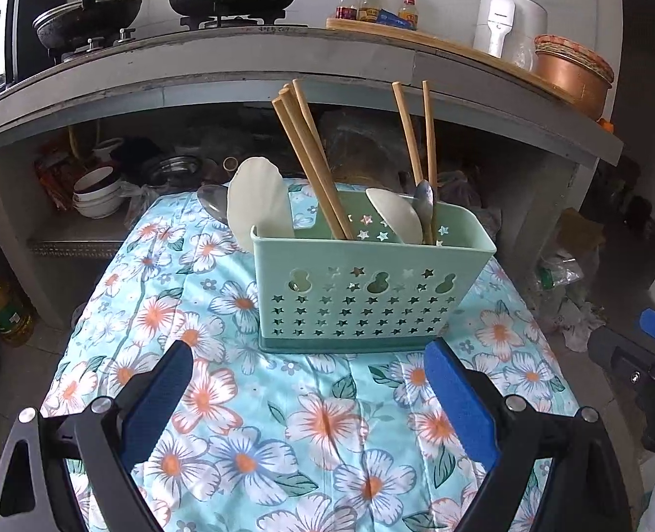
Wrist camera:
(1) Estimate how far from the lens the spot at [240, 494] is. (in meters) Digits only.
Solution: 0.17
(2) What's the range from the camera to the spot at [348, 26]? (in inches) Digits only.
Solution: 12
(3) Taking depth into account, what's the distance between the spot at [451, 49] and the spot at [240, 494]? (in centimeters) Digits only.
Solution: 56
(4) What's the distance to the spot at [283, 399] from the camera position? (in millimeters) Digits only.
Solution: 233
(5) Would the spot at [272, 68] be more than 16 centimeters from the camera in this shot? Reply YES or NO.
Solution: YES
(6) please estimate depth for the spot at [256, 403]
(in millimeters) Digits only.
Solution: 226
